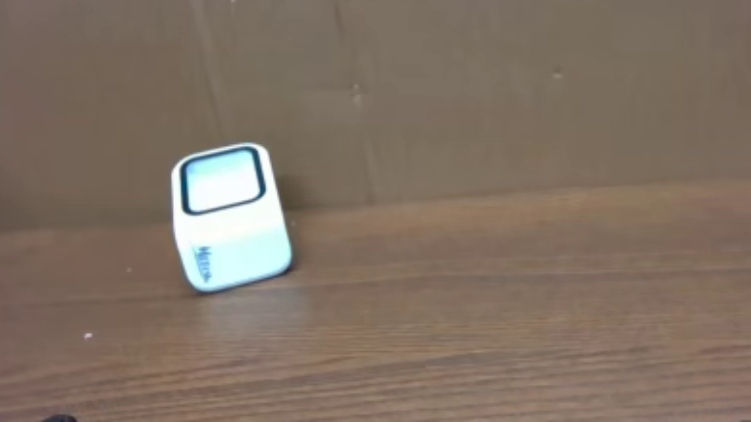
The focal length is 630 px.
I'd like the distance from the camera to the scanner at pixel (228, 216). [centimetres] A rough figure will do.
52 centimetres
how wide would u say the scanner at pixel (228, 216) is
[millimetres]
89 millimetres
